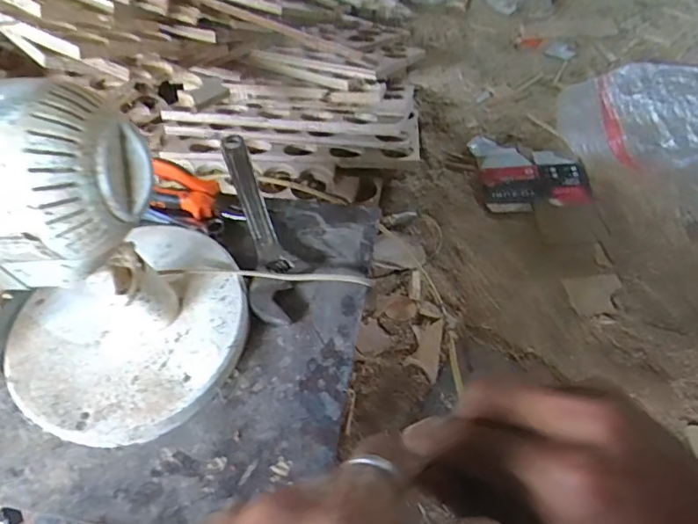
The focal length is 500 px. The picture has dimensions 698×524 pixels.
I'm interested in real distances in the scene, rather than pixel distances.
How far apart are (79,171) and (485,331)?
0.681 metres

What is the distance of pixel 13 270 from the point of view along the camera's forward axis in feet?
0.929

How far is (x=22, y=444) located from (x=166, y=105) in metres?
0.888

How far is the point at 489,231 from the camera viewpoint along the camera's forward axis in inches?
36.55

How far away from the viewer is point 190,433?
1.272 ft

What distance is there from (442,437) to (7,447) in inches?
14.37

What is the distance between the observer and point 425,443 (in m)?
0.215

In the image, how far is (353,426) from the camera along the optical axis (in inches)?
28.10

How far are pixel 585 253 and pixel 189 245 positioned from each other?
705mm

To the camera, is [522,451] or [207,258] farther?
[207,258]

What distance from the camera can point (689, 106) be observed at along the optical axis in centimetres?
105.4

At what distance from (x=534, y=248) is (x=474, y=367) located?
0.273 m

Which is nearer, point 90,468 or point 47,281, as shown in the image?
point 47,281

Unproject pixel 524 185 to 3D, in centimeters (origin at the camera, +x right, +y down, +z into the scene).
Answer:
(35.4, -15.4, 100.4)

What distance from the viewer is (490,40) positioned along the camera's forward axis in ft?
4.415

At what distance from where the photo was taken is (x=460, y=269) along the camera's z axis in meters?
0.881

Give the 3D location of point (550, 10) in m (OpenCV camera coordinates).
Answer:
(0.585, -0.728, 1.442)

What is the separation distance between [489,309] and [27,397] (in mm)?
665

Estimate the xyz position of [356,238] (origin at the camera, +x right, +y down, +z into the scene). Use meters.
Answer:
(0.007, -0.023, 0.494)

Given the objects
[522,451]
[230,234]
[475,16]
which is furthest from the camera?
[475,16]

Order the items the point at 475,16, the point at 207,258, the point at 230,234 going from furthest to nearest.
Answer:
the point at 475,16
the point at 230,234
the point at 207,258

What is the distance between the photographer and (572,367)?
0.752m

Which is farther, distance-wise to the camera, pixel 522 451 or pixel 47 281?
pixel 47 281
